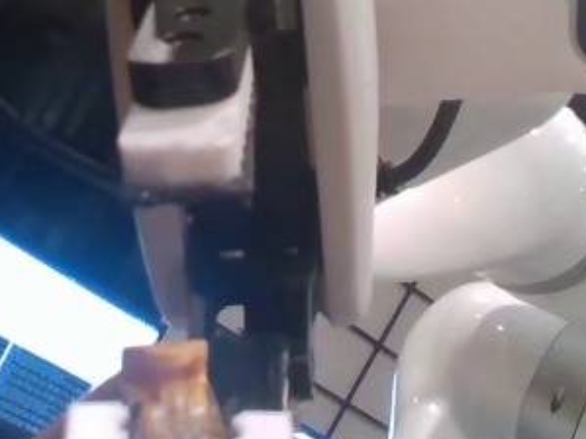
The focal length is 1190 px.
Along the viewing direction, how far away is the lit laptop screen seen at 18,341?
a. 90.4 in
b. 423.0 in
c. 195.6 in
a
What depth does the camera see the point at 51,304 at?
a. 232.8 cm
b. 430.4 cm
a
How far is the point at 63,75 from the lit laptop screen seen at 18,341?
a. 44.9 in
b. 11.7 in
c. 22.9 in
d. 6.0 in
a
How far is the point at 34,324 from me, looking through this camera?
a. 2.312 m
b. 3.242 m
a
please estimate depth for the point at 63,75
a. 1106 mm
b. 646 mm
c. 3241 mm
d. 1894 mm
c
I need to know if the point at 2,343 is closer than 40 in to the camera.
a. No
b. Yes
a
